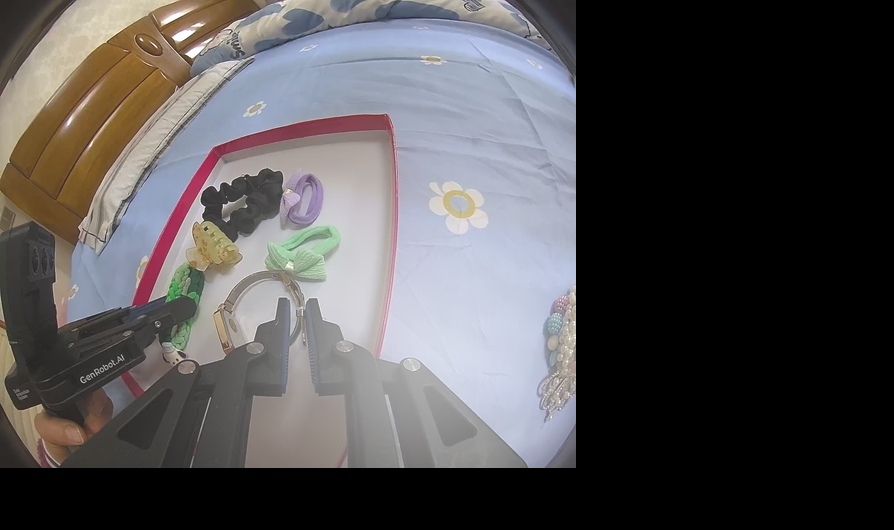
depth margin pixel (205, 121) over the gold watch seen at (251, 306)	0.260m
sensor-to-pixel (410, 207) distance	0.138m
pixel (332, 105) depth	0.235m
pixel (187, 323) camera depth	0.164m
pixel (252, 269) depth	0.167m
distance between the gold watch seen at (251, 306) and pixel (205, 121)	0.449m
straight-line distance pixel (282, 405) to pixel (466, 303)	0.124m
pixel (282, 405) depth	0.110m
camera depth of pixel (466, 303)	0.095m
